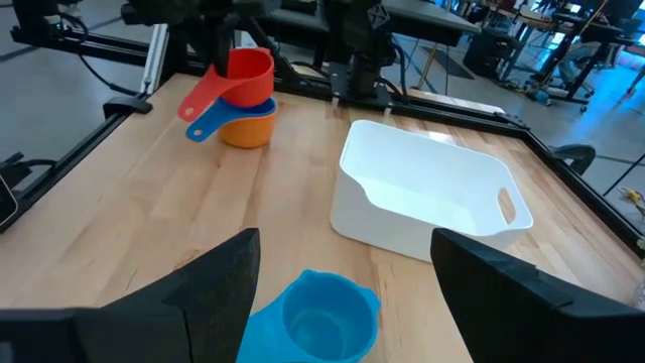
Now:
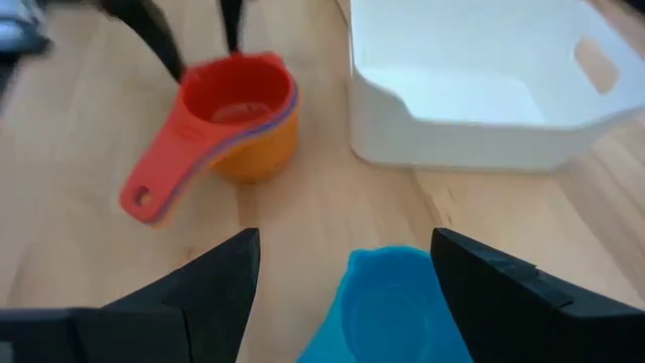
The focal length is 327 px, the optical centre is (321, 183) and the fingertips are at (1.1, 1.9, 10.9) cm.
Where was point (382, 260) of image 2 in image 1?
[325, 283]
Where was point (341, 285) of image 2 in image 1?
[289, 286]
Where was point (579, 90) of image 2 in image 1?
[496, 219]
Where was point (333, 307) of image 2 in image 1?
[279, 298]
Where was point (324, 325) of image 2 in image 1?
[267, 307]
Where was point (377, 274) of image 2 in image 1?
[317, 293]
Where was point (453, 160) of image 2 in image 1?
[398, 245]
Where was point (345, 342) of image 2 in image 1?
[286, 330]
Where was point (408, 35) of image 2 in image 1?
[388, 160]
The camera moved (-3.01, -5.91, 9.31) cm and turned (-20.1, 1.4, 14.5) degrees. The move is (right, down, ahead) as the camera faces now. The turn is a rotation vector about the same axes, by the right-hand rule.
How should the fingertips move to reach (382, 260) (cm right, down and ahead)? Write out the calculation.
In image 1: (325, 283)
Lens distortion: small
Without the rotation = (325, 283) rotated by (20.1, -1.4, -14.5) degrees = (327, 163)
Disparity in y = 163 − 260 = -97 px
Pixels from centre = 163 − 183 = -20 px
Depth = (focal length × move down − pixels from centre × move ahead) ÷ disparity = (327 × (-5.91) − (-20) × 9.31) ÷ (-97) = (-1932.57 − (-186.2)) ÷ (-97) = -1746.37 ÷ (-97) = 18.0 cm
Right of the camera = (x − centre x) × depth ÷ focal length = (382 − 321) × 18.0 ÷ 327 = 3.4 cm
Down from the camera = (y − centre y) × depth ÷ focal length = (260 − 183) × 18.0 ÷ 327 = 4.2 cm
Offset = (right, down, depth) − fingertips = (3.4, 4.2, 18.0) − (1.1, 1.9, 10.9) = (2.3, 2.3, 7.1) cm
Between the fingers? no
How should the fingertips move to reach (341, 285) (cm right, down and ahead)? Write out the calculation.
In image 1: (289, 286)
Lens distortion: small
Without the rotation = (289, 286) rotated by (20.1, -1.4, -14.5) degrees = (294, 175)
Disparity in y = 175 − 285 = -110 px
Pixels from centre = 175 − 183 = -8 px
Depth = (focal length × move down − pixels from centre × move ahead) ÷ disparity = (327 × (-5.91) − (-8) × 9.31) ÷ (-110) = (-1932.57 − (-74.48)) ÷ (-110) = -1858.09 ÷ (-110) = 16.9 cm
Right of the camera = (x − centre x) × depth ÷ focal length = (341 − 321) × 16.9 ÷ 327 = 1.0 cm
Down from the camera = (y − centre y) × depth ÷ focal length = (285 − 183) × 16.9 ÷ 327 = 5.3 cm
Offset = (right, down, depth) − fingertips = (1.0, 5.3, 16.9) − (1.1, 1.9, 10.9) = (-0.1, 3.4, 6.0) cm
Between the fingers? no
